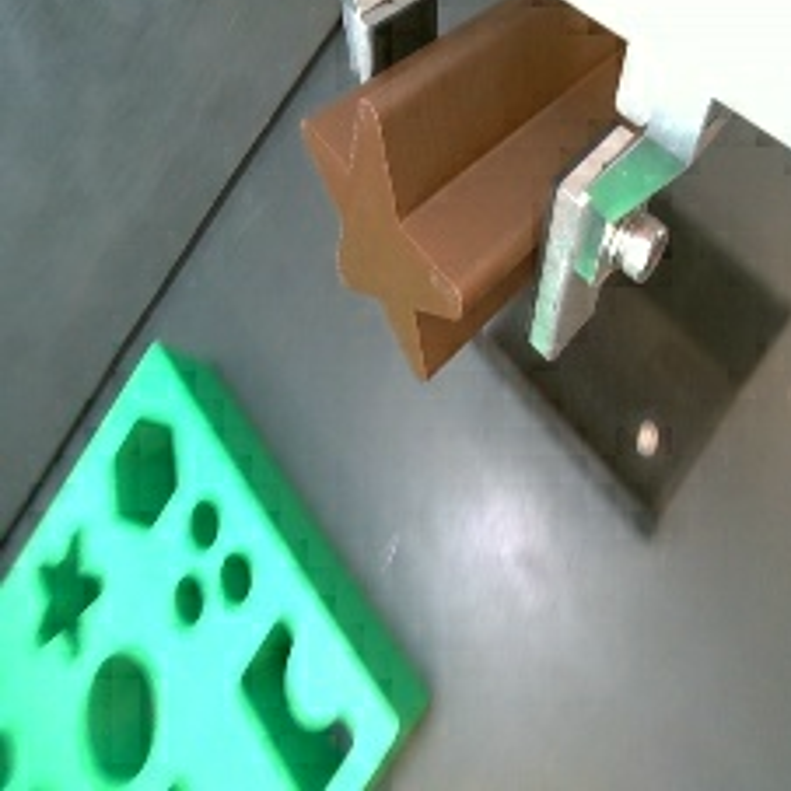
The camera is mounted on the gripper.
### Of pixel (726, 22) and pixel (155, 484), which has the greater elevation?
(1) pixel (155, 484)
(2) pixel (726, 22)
2

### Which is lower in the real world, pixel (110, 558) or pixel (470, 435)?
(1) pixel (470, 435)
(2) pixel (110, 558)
1

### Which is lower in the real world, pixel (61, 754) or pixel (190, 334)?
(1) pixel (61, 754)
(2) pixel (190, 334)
2

